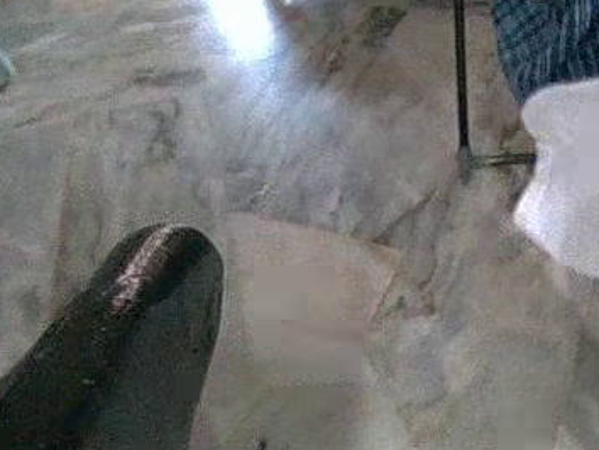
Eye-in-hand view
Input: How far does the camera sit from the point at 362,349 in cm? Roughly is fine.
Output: About 96 cm.
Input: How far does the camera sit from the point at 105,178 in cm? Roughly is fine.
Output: About 132 cm.
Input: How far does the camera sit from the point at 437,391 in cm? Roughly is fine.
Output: About 89 cm.
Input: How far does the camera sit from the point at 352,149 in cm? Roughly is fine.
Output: About 130 cm.
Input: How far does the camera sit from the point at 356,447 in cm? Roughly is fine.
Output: About 86 cm.
